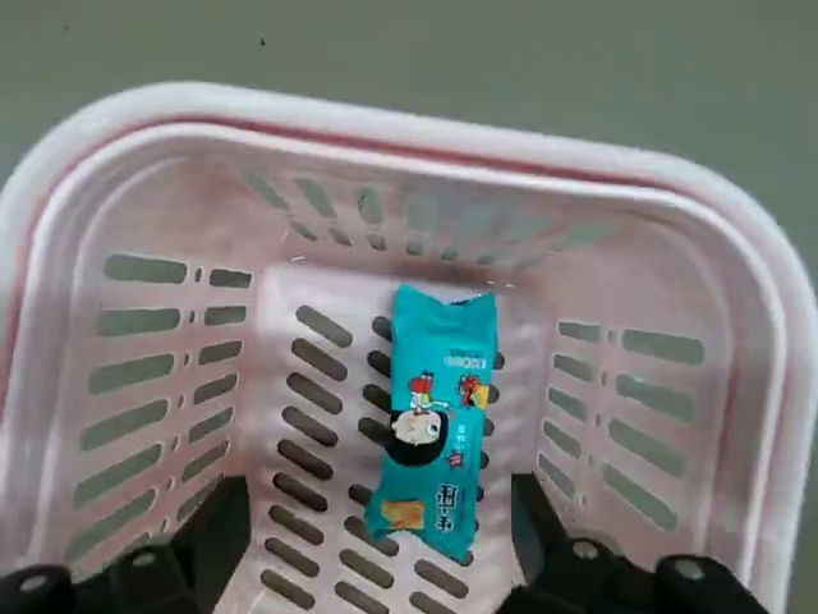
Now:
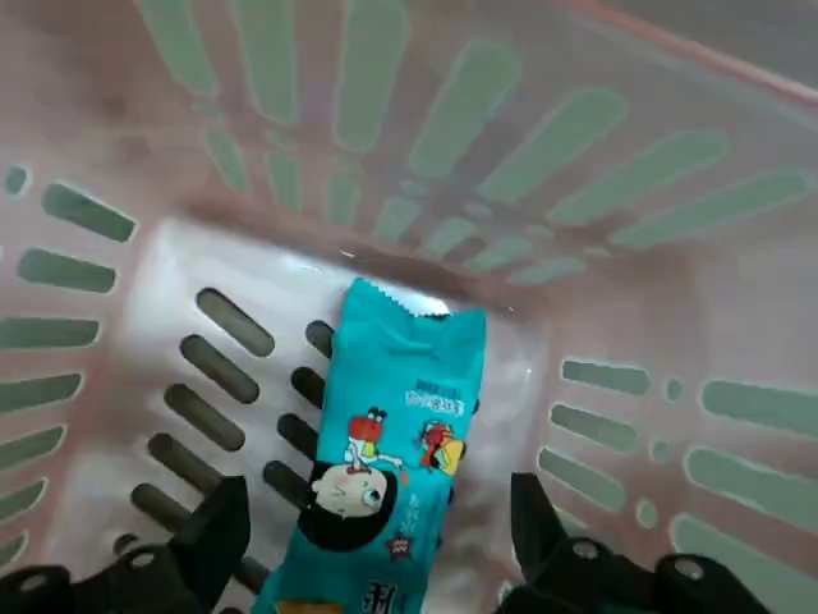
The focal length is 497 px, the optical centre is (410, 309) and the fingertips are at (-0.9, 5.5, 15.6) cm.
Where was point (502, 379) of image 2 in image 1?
[519, 339]
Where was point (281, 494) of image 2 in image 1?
[371, 439]
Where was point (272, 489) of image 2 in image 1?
[365, 436]
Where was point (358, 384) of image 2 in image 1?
[412, 356]
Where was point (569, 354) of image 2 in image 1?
[561, 317]
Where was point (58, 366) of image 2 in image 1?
[224, 371]
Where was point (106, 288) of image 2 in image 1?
[242, 318]
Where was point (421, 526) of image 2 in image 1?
[467, 445]
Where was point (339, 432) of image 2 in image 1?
[404, 389]
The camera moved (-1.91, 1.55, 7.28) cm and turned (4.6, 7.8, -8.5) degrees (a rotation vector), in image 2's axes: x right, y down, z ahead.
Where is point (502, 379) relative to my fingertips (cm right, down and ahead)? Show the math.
Match in image 1: (519, 339)
Lens distortion: small
Corrected for the turn = (519, 339) rotated by (-4.6, -7.8, 8.5) degrees = (442, 389)
Parallax in x = 442 - 502 = -60 px
Pixels from centre = 442 - 410 = 32 px
Depth = (focal length · move right - pixels from centre · move ahead) / parallax = (497 · (-1.91) - 32 · 7.28) / (-60) = (-949.27 - 232.96) / (-60) = -1182.23 / (-60) = 19.7 cm
Right of the camera = (x - centre x) · depth / focal length = (502 - 410) · 19.7 / 497 = 3.6 cm
Down from the camera = (y - centre y) · depth / focal length = (379 - 309) · 19.7 / 497 = 2.8 cm
From the fingertips = (right, down, depth) - fingertips = (3.6, 2.8, 19.7) - (-0.9, 5.5, 15.6) = (4.5, -2.7, 4.1) cm
Is that point where the fingertips would close? no
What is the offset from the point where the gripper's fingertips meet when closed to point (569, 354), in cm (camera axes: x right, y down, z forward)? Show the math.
Match in image 1: (561, 317)
Lens distortion: small
Corrected for the turn = (561, 317) rotated by (-4.6, -7.8, 8.5) degrees = (485, 373)
Parallax in x = 485 - 569 = -84 px
Pixels from centre = 485 - 410 = 75 px
Depth = (focal length · move right - pixels from centre · move ahead) / parallax = (497 · (-1.91) - 75 · 7.28) / (-84) = (-949.27 - 546) / (-84) = -1495.27 / (-84) = 17.8 cm
Right of the camera = (x - centre x) · depth / focal length = (569 - 410) · 17.8 / 497 = 5.7 cm
Down from the camera = (y - centre y) · depth / focal length = (354 - 309) · 17.8 / 497 = 1.6 cm
From the fingertips = (right, down, depth) - fingertips = (5.7, 1.6, 17.8) - (-0.9, 5.5, 15.6) = (6.6, -3.9, 2.2) cm
Is that point where the fingertips would close? no
